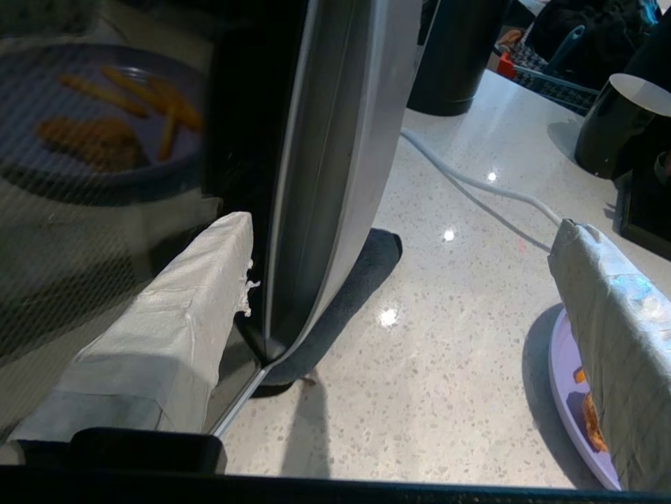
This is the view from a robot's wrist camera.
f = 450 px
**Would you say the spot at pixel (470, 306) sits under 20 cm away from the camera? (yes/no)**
no

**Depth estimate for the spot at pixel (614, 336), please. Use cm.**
roughly 9.0 cm

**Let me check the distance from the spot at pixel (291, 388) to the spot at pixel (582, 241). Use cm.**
roughly 22.1 cm

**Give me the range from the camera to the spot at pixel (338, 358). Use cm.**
roughly 30.9 cm

